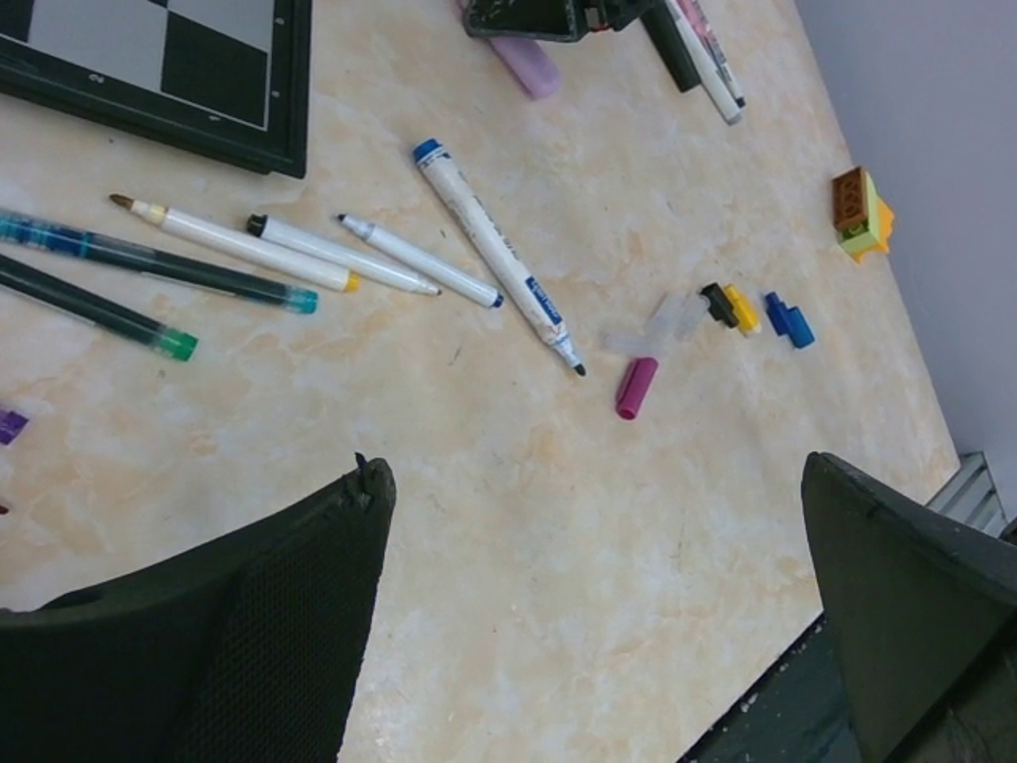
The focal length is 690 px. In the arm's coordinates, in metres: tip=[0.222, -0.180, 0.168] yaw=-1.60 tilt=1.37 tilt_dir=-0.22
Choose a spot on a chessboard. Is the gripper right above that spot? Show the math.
Chessboard: at (181, 70)
Going straight down, the gripper lands at: (319, 560)
Gap right in the picture ≈ -0.090 m
Gap up in the picture ≈ 0.158 m
Picture right, in the arm's axes = (cos(yaw), sin(yaw)) = (cos(-1.60), sin(-1.60)) = (-0.029, -1.000)
Picture up, in the arm's axes = (-sin(yaw), cos(yaw)) = (1.000, -0.029)
Move = gap right × picture right + gap up × picture up = -0.090 × (-0.029, -1.000) + 0.158 × (1.000, -0.029) = (0.161, 0.085) m
Target = tip + move = (0.222, -0.180) + (0.161, 0.085) = (0.383, -0.095) m
Length of the move = √(0.161² + 0.085²) = 0.182 m
Lined up (within 0.02 m)? 0.182 ≥ 0.02, so no
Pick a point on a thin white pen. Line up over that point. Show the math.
Thin white pen: at (266, 226)
Going straight down, the gripper lands at: (319, 560)
Gap right in the picture ≈ -0.048 m
Gap up in the picture ≈ 0.120 m
Picture right, in the arm's axes = (cos(yaw), sin(yaw)) = (cos(-1.60), sin(-1.60)) = (-0.029, -1.000)
Picture up, in the arm's axes = (-sin(yaw), cos(yaw)) = (1.000, -0.029)
Move = gap right × picture right + gap up × picture up = -0.048 × (-0.029, -1.000) + 0.120 × (1.000, -0.029) = (0.121, 0.045) m
Target = tip + move = (0.222, -0.180) + (0.121, 0.045) = (0.343, -0.135) m
Length of the move = √(0.121² + 0.045²) = 0.129 m
Lined up to begin with (within 0.02 m)? 0.129 ≥ 0.02, so no
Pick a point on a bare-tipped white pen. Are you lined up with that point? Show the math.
Bare-tipped white pen: at (369, 231)
Going straight down, the gripper lands at: (319, 560)
Gap right in the picture ≈ -0.007 m, ignoring height (the point only appears right of the landing spot because of the viewpoint)
Gap up in the picture ≈ 0.139 m
Picture right, in the arm's axes = (cos(yaw), sin(yaw)) = (cos(-1.60), sin(-1.60)) = (-0.029, -1.000)
Picture up, in the arm's axes = (-sin(yaw), cos(yaw)) = (1.000, -0.029)
Move = gap right × picture right + gap up × picture up = -0.007 × (-0.029, -1.000) + 0.139 × (1.000, -0.029) = (0.139, 0.003) m
Target = tip + move = (0.222, -0.180) + (0.139, 0.003) = (0.361, -0.177) m
Length of the move = √(0.139² + 0.003²) = 0.139 m
Lined up (within 0.02 m)? 0.139 ≥ 0.02, so no
